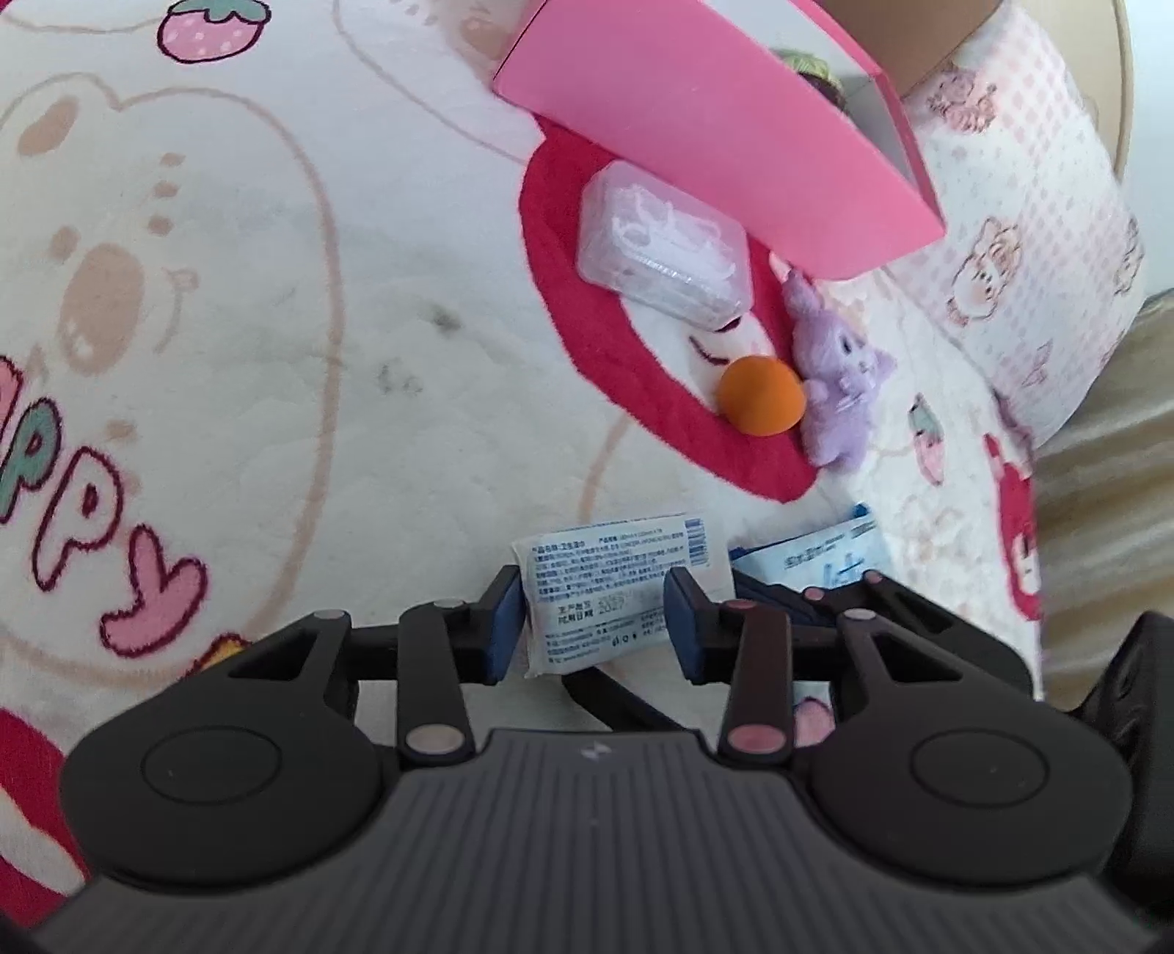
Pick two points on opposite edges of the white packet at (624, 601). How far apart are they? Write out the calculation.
True size ≈ 3.8 cm
Edge pixels: (610, 522), (634, 649)
Size in the image = √((634 − 610)² + (649 − 522)²) = 129 px
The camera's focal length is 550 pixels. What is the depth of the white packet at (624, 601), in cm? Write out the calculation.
Distance from the camera = focal length × true size ÷ size in the image = 550 × 3.8 ÷ 129 = 16.2 cm
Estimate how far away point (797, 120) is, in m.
0.234
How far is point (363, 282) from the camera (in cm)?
17.9
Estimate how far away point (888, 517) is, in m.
0.340
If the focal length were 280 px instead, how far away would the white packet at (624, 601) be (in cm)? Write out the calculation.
Distance from the camera = focal length × true size ÷ size in the image = 280 × 3.8 ÷ 129 = 8.2 cm
